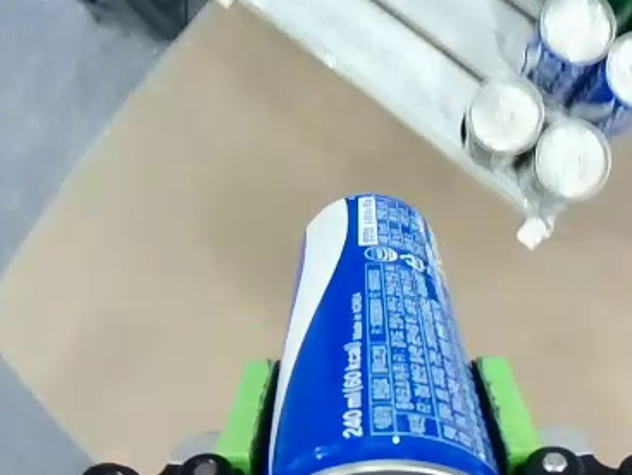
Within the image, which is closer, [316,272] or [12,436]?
[316,272]

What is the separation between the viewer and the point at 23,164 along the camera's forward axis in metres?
1.612

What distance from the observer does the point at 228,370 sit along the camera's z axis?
0.558 m

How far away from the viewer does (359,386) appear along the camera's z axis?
118 mm

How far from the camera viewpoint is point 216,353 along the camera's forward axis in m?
0.560

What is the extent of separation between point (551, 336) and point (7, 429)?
160.5cm

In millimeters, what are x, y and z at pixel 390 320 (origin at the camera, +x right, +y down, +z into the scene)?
(16, 19, 138)

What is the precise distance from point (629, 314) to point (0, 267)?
1.614 m

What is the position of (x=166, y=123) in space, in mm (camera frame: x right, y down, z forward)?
(-144, -107, 576)

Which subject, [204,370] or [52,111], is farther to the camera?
[52,111]

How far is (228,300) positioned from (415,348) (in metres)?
0.442

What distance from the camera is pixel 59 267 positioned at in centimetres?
59.6

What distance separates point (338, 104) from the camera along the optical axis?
0.542 metres

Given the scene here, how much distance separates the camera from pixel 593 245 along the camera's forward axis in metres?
0.495

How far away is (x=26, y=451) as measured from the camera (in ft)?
5.143

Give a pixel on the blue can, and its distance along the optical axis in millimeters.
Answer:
(377, 363), 123 millimeters

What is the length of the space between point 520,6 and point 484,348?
30.5 centimetres

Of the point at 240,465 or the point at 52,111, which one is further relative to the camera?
the point at 52,111
